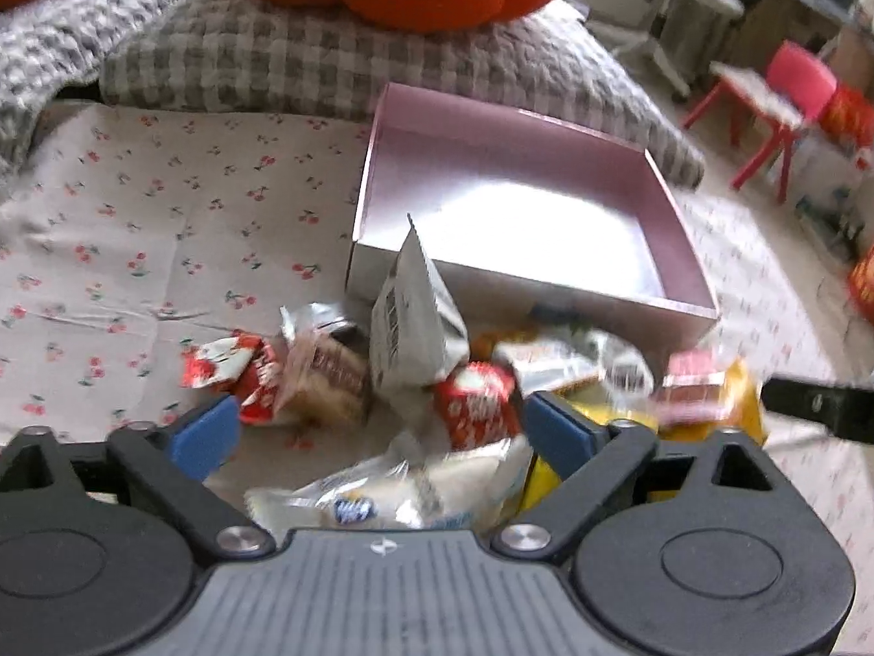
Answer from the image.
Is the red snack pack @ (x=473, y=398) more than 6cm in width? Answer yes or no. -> No.
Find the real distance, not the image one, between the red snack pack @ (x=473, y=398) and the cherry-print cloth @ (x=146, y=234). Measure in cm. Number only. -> 23.3
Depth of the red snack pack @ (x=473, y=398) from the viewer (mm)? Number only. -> 208
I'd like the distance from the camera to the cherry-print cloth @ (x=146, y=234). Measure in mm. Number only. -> 296
